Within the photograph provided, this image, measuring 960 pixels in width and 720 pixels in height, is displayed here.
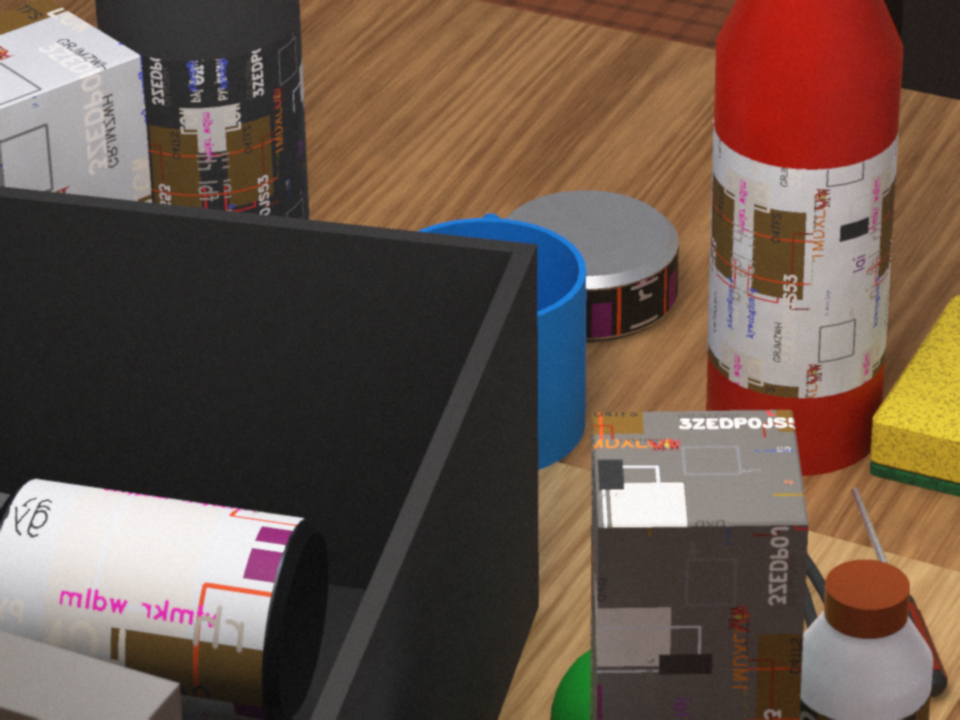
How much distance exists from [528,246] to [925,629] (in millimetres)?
225

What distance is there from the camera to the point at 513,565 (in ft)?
4.388

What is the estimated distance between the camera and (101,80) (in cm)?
139.0

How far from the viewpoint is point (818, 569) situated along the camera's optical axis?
1.415 metres

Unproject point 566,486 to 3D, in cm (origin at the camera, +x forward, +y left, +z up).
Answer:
(147.4, -3.7, -5.4)

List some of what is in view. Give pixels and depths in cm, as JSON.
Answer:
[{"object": "can", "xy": [170, 592], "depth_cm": 120.1}]

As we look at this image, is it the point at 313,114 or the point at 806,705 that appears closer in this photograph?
the point at 806,705

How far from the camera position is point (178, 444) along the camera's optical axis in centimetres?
139.1

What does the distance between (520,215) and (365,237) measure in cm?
29.1

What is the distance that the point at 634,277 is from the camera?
5.116 ft

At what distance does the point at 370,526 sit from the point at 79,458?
0.122 m

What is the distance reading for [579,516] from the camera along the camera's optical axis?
1.455 m

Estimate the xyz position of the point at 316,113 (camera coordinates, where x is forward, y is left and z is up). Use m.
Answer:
(1.759, 0.083, 0.125)

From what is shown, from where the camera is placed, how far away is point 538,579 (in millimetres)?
1395

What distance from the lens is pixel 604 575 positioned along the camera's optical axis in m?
1.112

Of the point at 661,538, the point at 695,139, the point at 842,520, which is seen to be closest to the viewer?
the point at 661,538

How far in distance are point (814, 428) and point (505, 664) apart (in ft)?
0.664

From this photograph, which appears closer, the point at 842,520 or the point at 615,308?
the point at 842,520
